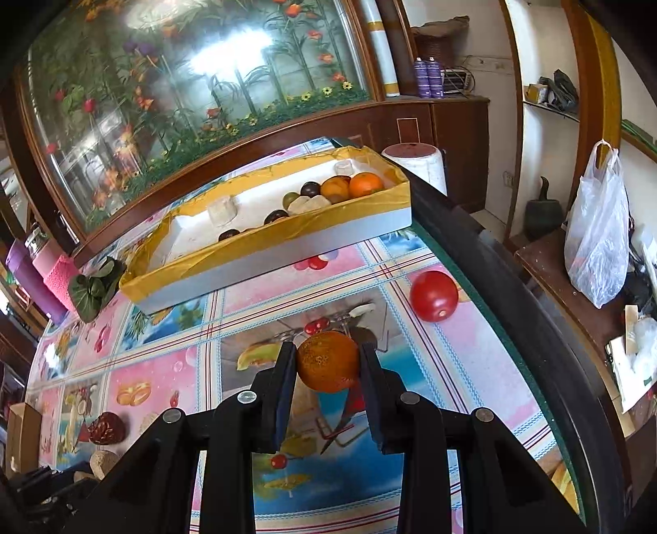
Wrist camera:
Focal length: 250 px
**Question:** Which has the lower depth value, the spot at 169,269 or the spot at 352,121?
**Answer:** The spot at 169,269

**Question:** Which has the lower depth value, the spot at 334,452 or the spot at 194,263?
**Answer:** The spot at 334,452

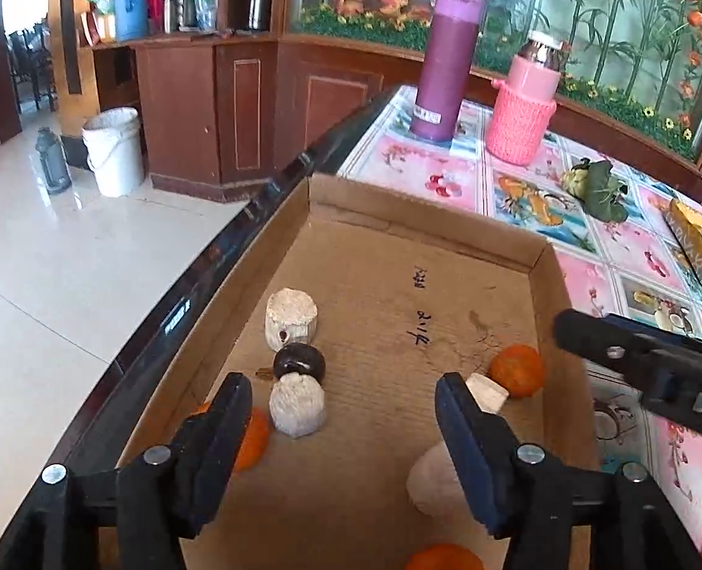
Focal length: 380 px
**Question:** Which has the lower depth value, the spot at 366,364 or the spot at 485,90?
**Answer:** The spot at 366,364

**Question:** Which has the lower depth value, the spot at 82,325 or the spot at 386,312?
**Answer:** The spot at 386,312

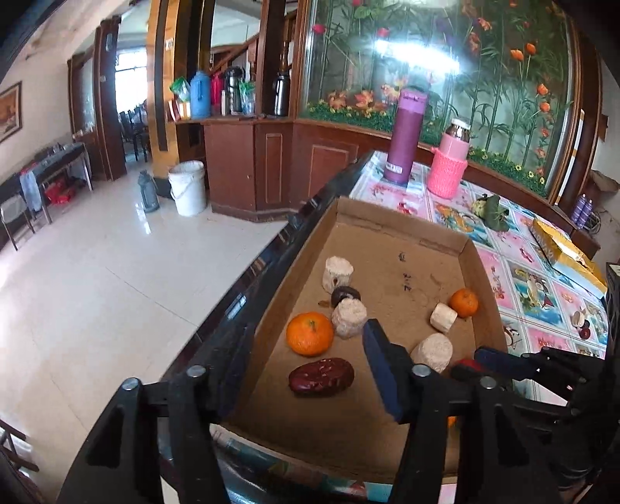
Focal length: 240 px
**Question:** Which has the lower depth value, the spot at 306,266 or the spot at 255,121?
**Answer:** The spot at 306,266

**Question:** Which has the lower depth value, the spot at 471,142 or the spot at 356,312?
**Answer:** The spot at 356,312

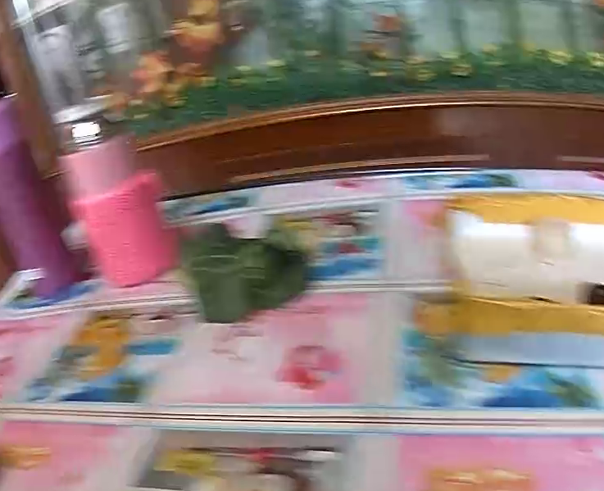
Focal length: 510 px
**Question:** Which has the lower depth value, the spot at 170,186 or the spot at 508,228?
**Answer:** The spot at 508,228

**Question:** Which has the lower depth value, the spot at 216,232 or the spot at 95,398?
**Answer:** The spot at 95,398

